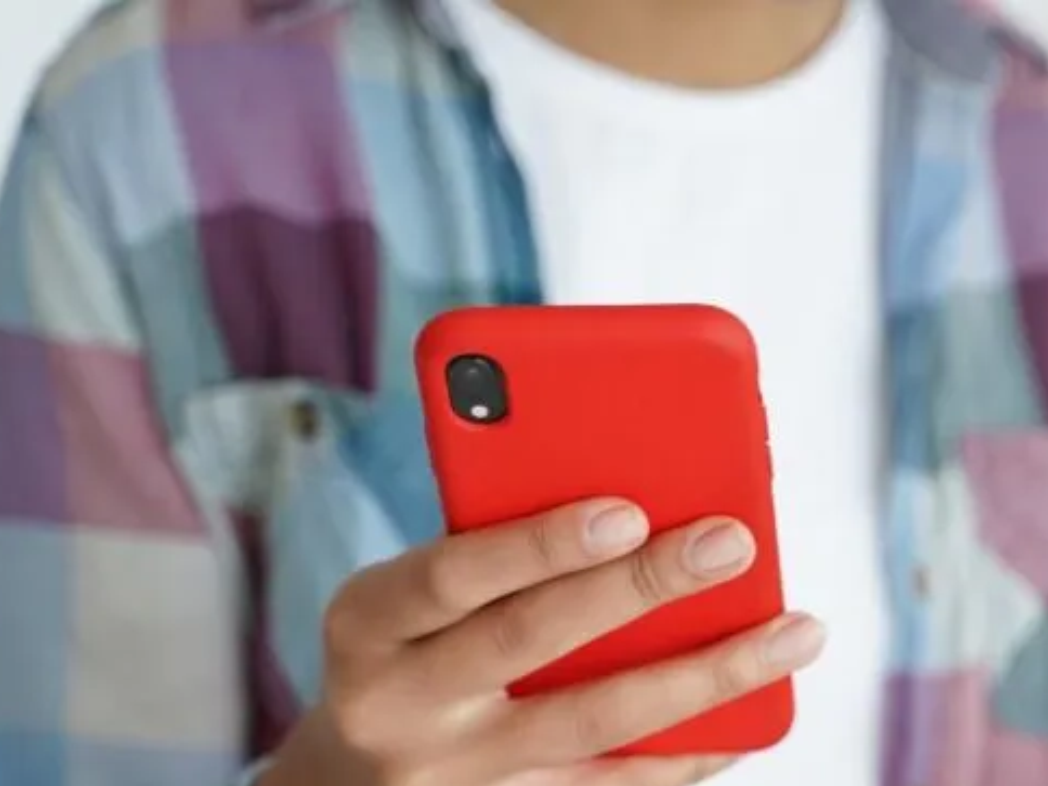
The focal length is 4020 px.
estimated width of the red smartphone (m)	0.080
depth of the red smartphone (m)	0.947
